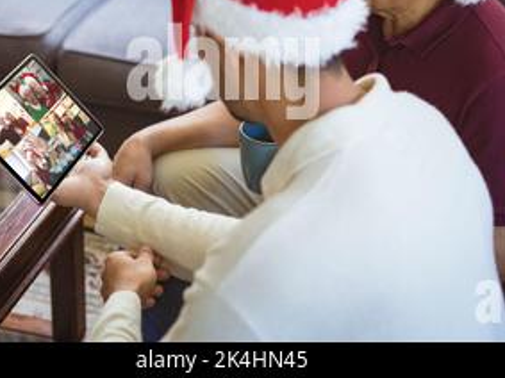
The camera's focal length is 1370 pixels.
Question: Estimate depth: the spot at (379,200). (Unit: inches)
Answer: 69.6 in.

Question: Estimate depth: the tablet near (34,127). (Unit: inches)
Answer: 93.9 in.

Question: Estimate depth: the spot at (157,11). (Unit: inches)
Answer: 128.3 in.

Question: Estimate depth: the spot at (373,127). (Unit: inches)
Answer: 72.0 in.

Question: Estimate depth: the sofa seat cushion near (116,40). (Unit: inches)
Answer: 123.2 in.

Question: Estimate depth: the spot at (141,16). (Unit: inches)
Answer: 127.0 in.

